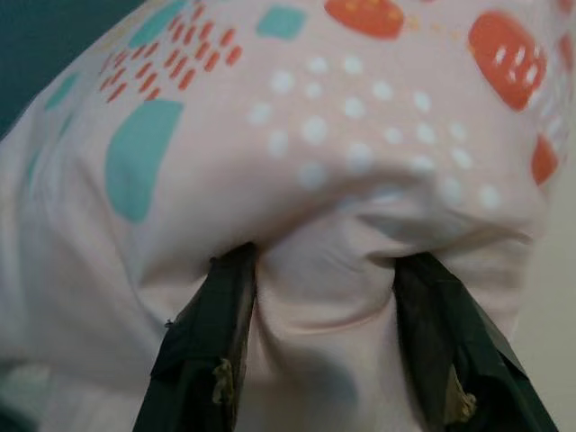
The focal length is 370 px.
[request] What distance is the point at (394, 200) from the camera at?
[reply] Approx. 8.1 cm
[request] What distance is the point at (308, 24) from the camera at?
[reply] Approx. 9.1 cm
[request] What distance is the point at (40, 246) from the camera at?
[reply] Approx. 11.5 cm
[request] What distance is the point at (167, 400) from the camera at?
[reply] Approx. 6.2 cm
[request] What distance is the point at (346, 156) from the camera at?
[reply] Approx. 7.7 cm
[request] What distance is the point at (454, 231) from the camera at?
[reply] Approx. 8.1 cm
